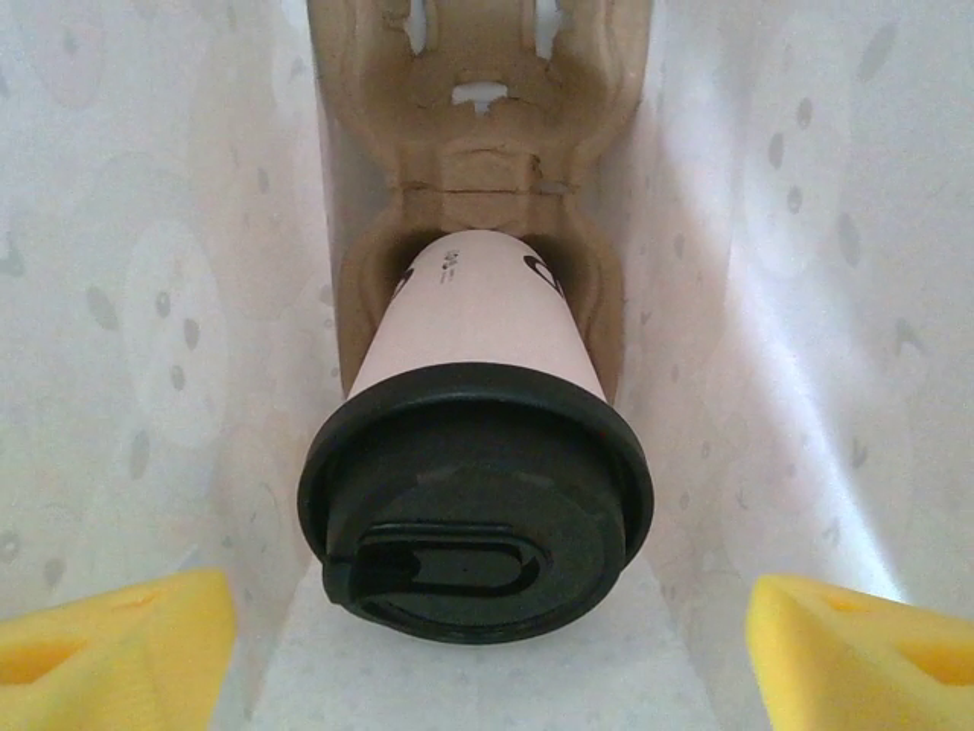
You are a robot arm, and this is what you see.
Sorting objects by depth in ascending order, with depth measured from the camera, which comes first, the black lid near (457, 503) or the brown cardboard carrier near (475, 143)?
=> The black lid.
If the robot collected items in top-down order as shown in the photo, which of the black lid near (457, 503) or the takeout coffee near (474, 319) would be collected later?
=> The black lid.
